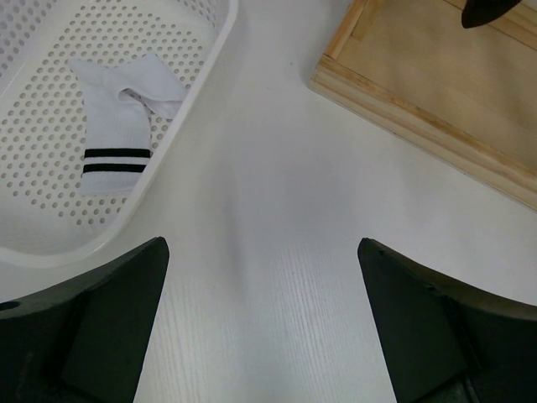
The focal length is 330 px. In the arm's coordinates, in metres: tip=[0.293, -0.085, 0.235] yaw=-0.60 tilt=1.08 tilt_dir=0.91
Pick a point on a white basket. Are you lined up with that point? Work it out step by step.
White basket: pixel (51, 226)
Going straight down, the gripper lands at: (245, 263)
Offset right in the image ≈ -0.208 m
Offset up in the image ≈ 0.035 m
Image right, in the arm's axes = (cos(yaw), sin(yaw)) = (cos(-0.60), sin(-0.60)) = (0.825, -0.565)
Image up, in the arm's axes = (-sin(yaw), cos(yaw)) = (0.565, 0.825)
Move = offset right * image right + offset up * image up = -0.208 * (0.825, -0.565) + 0.035 * (0.565, 0.825) = (-0.152, 0.146) m
Target = tip + move = (0.293, -0.085) + (-0.152, 0.146) = (0.141, 0.061) m
Length of the move = sqrt((-0.152)^2 + 0.146^2) = 0.211 m
Lined up (within 0.02 m)? 0.211 >= 0.02, so no
